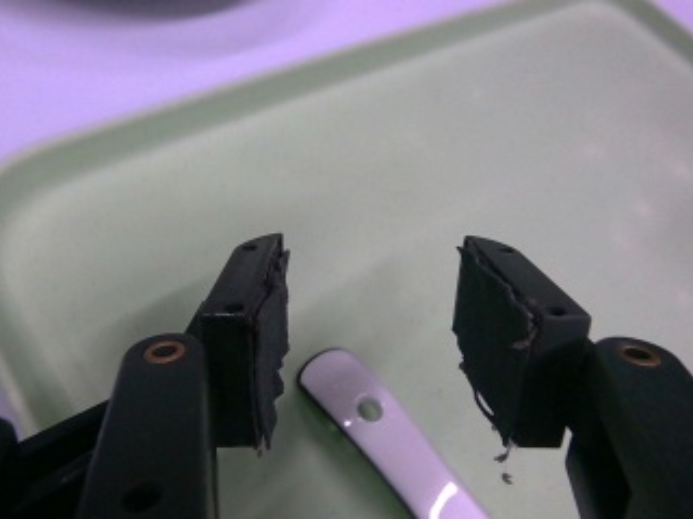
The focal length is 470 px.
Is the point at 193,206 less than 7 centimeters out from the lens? No.
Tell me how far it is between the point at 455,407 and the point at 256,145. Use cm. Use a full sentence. The Euclidean distance from the point at 455,407 to the point at 256,145 measures 10.7 centimeters.
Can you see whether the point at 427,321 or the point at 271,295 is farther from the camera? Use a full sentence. Measured from the camera, the farther of the point at 427,321 and the point at 271,295 is the point at 427,321.
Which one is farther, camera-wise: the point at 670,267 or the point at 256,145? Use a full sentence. Measured from the camera, the farther of the point at 670,267 and the point at 256,145 is the point at 670,267.
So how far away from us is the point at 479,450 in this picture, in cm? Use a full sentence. As far as I can tell, the point at 479,450 is 13.2 centimeters from the camera.
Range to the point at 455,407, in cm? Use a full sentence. The z-distance from the camera to the point at 455,407 is 13.7 centimeters.
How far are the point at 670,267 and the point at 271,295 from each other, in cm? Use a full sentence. The segment joining the point at 670,267 and the point at 271,295 has a length of 18.1 centimeters.
